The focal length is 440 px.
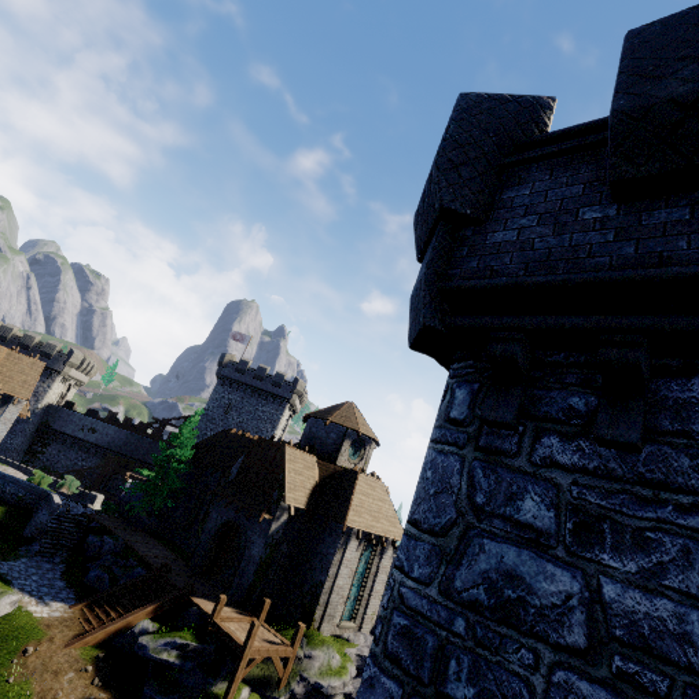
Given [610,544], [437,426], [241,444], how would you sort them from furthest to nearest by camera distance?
[241,444], [437,426], [610,544]

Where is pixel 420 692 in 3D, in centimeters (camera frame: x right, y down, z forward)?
(58, 268, 363)

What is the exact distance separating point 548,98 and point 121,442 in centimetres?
6326

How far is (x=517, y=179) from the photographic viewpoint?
4.72m

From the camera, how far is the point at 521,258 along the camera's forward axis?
4204mm

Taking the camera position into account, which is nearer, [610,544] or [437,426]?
[610,544]

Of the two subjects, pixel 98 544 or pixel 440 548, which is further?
pixel 98 544

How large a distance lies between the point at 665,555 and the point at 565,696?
116 cm

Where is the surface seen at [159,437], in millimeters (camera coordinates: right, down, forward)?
(-24996, 11457, 62165)

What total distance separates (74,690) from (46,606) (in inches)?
217

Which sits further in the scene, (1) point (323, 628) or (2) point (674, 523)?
(1) point (323, 628)

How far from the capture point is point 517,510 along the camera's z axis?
3714 mm

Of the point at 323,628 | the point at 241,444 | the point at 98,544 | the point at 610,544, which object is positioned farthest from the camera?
the point at 241,444

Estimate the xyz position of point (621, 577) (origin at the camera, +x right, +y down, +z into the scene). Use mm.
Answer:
(1922, 1593, 3069)

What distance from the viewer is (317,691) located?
23.3 metres

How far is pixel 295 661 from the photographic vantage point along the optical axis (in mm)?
24126

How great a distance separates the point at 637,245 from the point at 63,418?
2645 inches

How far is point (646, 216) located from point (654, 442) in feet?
6.26

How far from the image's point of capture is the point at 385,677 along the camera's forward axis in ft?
12.7

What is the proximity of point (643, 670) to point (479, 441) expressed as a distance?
191 centimetres

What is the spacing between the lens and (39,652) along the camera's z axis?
2135 centimetres

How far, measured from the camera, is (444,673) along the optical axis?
141 inches

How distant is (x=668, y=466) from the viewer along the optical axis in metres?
3.14
